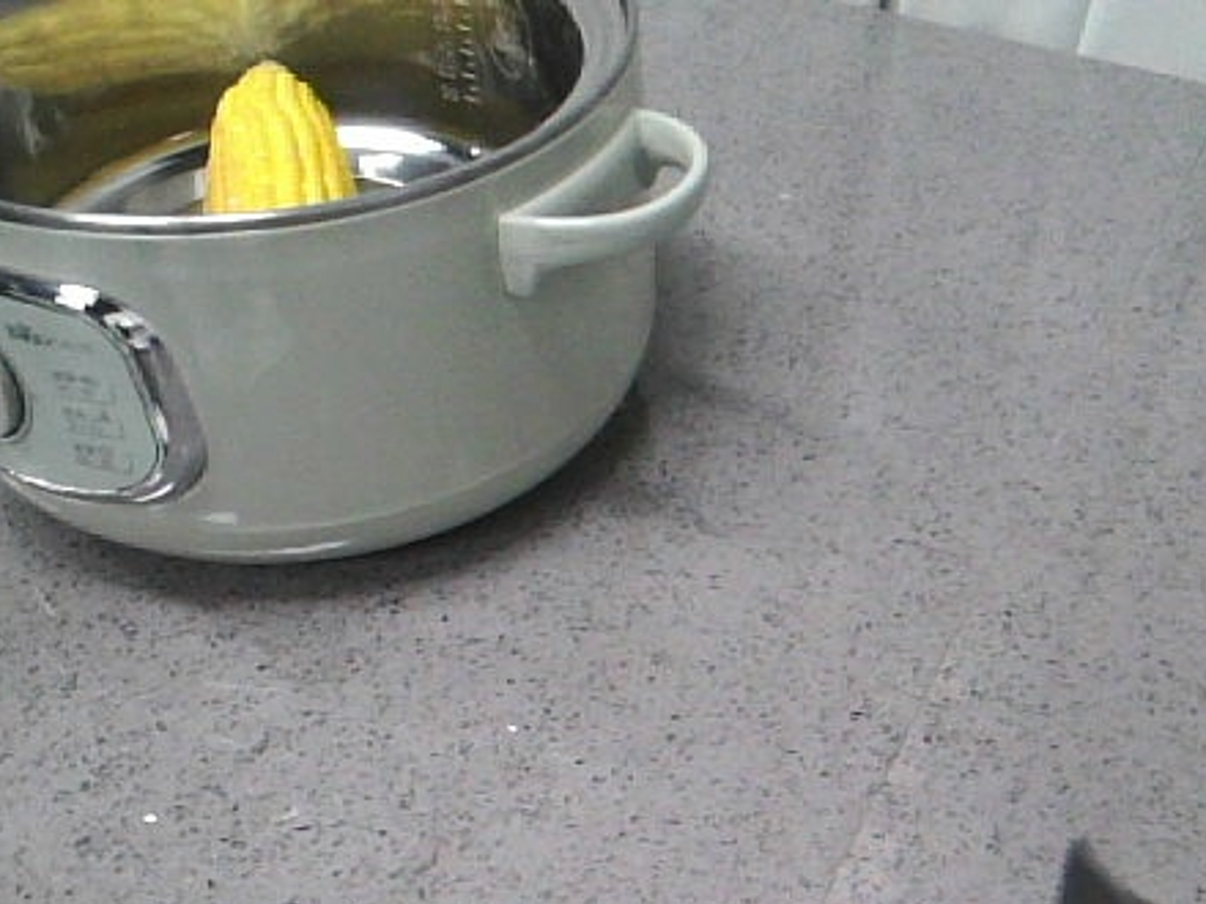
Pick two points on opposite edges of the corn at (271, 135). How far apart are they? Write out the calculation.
Physical size: about 4.2 cm
Opposite edges: (210, 145), (334, 126)
Size in the image = sqrt((334 - 210)^2 + (145 - 126)^2) = 125 px
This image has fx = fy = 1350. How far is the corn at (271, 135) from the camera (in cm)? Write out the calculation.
Distance = focal length * physical size / size in the image = 1350 * 4.2 / 125 = 45.4 cm
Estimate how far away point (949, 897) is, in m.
0.363
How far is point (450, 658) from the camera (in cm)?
41.7
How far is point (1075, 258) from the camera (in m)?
0.572
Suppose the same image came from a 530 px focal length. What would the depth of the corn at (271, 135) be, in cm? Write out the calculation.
Distance = focal length * physical size / size in the image = 530 * 4.2 / 125 = 17.8 cm
